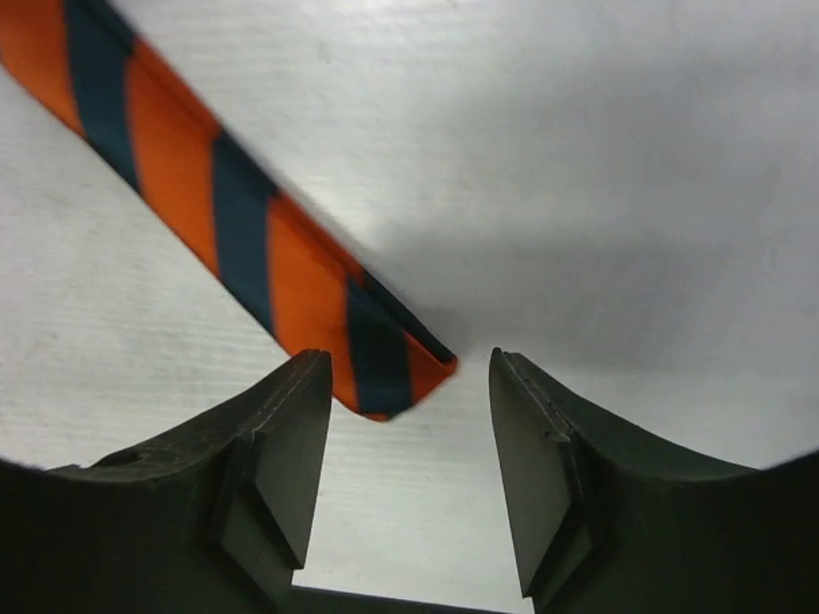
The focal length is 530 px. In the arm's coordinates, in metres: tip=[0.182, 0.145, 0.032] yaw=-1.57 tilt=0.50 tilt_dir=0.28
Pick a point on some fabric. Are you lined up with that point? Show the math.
Fabric: at (53, 31)
Where the gripper would land: (415, 310)
Gap right in the picture ~ -0.108 m
Gap up in the picture ~ 0.085 m
Picture right, in the arm's axes = (cos(yaw), sin(yaw)) = (cos(-1.57), sin(-1.57)) = (0.001, -1.000)
Picture up, in the arm's axes = (-sin(yaw), cos(yaw)) = (1.000, 0.001)
Move = gap right * picture right + gap up * picture up = -0.108 * (0.001, -1.000) + 0.085 * (1.000, 0.001) = (0.085, 0.108) m
New position = tip + move = (0.182, 0.145) + (0.085, 0.108) = (0.267, 0.253) m
Distance to move = sqrt(0.085**2 + 0.108**2) = 0.137 m
Lined up (within 0.02 m)? 0.137 >= 0.02, so no
